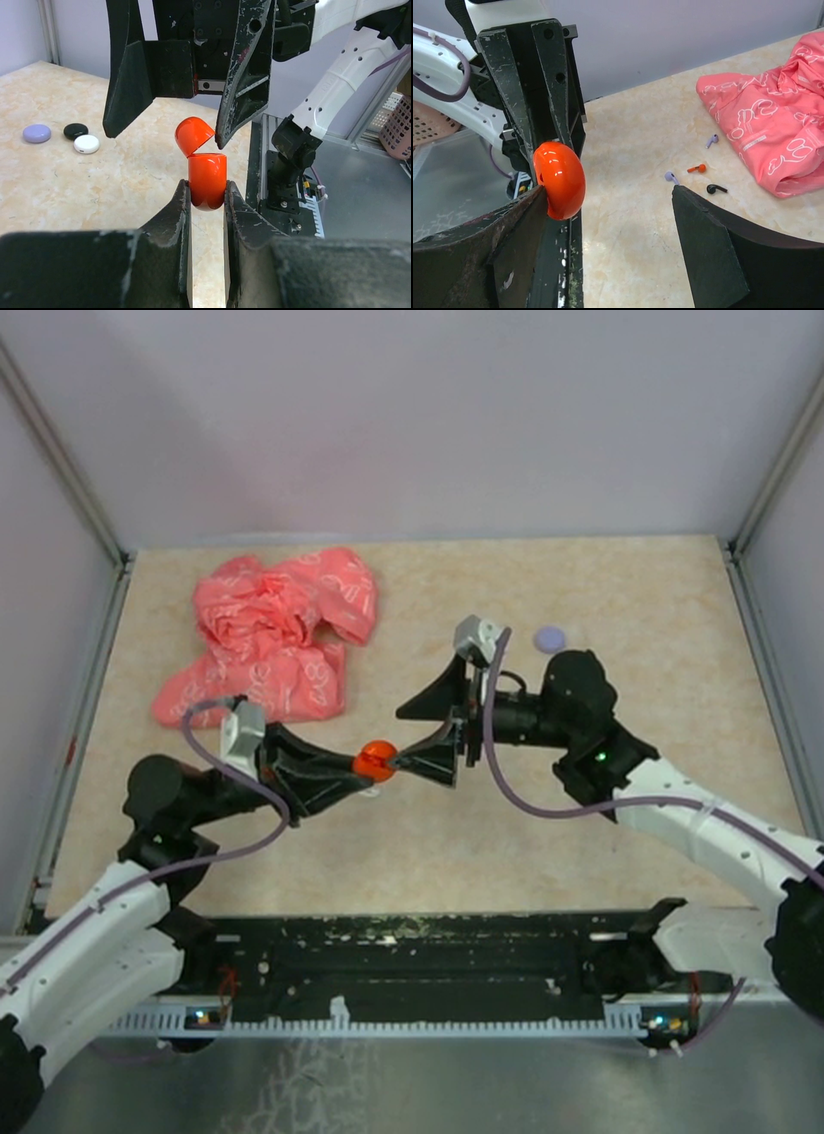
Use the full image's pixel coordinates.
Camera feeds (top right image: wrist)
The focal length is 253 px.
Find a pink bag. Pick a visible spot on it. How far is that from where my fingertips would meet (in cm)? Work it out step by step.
Where the fingertips would meet: at (612, 190), depth ≈ 14.9 cm
Pink bag: at (772, 122), depth ≈ 39.4 cm
Forward = object depth - fingertip depth = 39.4 - 14.9 = 24.5 cm
Right of the fingertips ≈ 24.8 cm
Down from the fingertips ≈ -7.4 cm
Distance = √(forward² + right² + down²) = √(24.5² + 24.8² + (-7.4)²) = 35.6 cm
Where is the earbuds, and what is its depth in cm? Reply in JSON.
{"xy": [696, 168], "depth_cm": 45.7}
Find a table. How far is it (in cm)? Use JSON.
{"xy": [625, 147], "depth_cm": 55.1}
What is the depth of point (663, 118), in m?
0.576
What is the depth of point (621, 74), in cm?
73.9
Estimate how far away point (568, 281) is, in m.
0.399
